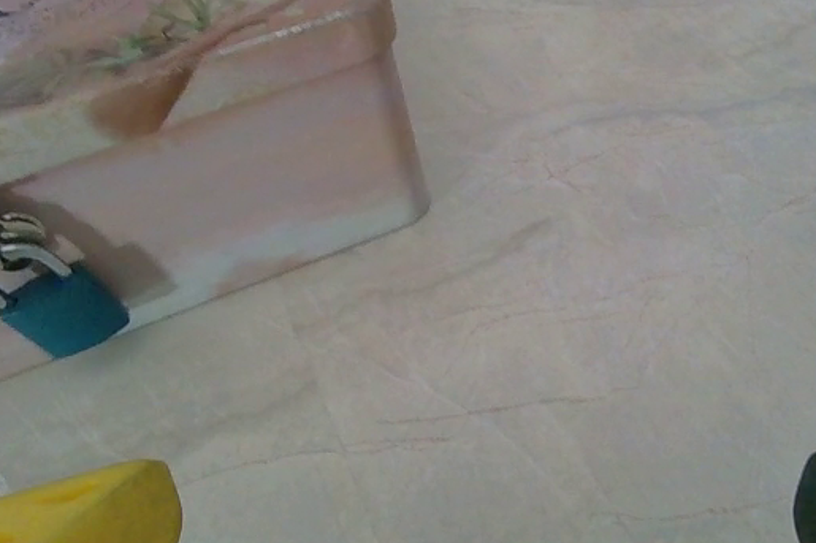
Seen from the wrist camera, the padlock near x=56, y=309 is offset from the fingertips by 12 cm left.
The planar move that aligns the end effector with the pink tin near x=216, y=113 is 7 cm left and 3 cm up.
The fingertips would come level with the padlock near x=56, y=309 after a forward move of 8 cm.
